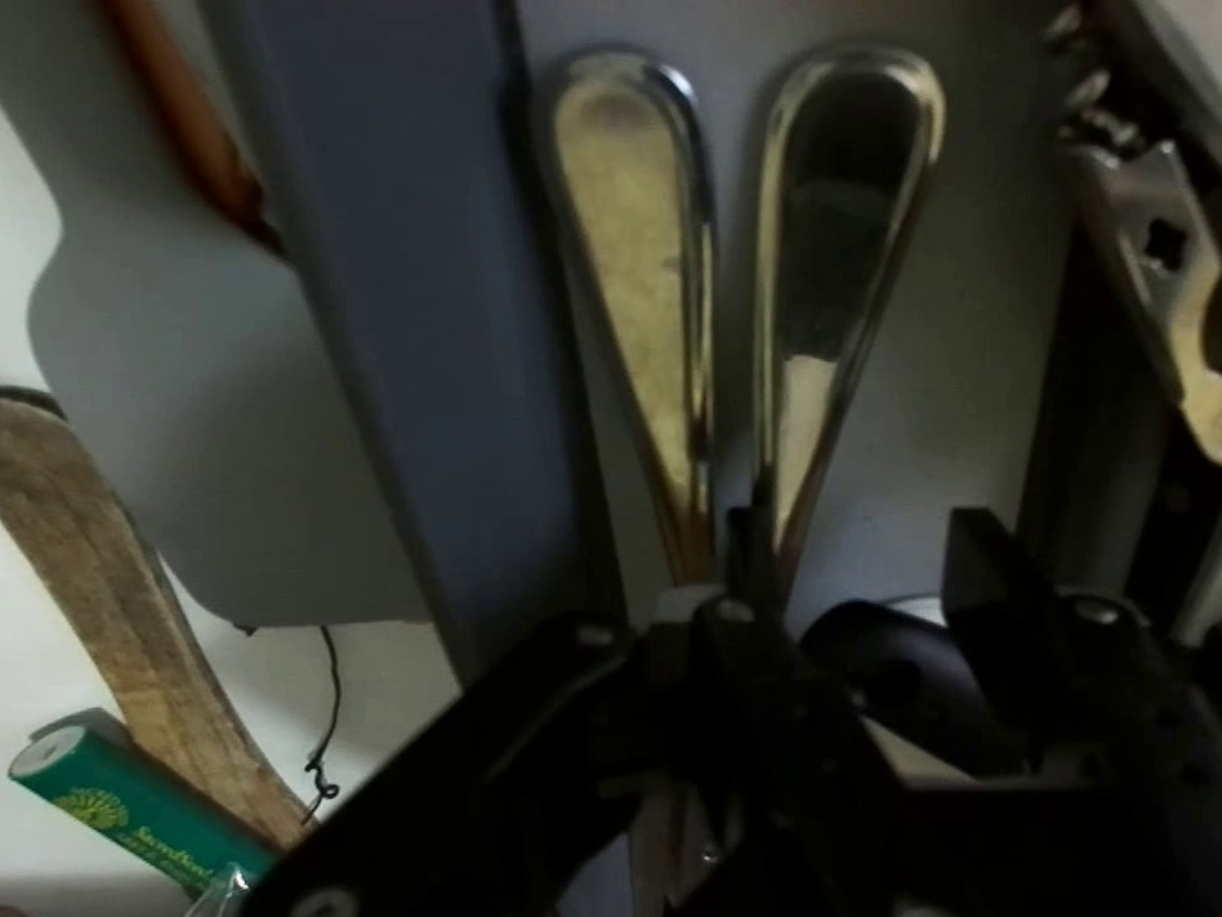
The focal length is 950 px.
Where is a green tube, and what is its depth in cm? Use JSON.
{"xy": [135, 806], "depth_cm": 23.4}
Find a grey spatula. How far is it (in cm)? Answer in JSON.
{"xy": [200, 413], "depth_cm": 16.0}
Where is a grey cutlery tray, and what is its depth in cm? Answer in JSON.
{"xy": [393, 284], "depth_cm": 11.5}
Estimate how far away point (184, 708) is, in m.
0.228
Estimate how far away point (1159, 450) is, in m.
0.167
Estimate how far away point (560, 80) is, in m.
0.128
